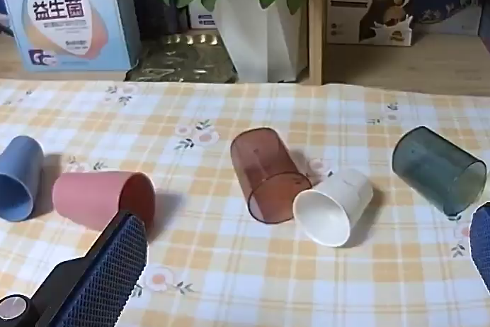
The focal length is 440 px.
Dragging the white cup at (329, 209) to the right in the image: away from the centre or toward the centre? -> Away from the centre.
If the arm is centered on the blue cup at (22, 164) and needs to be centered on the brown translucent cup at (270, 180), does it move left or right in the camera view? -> Right.
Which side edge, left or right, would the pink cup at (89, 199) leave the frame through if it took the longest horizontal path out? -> Right.
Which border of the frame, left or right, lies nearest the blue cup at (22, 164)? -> Left.
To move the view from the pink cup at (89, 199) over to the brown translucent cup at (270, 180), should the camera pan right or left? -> Right.
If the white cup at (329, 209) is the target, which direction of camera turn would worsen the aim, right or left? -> Left.
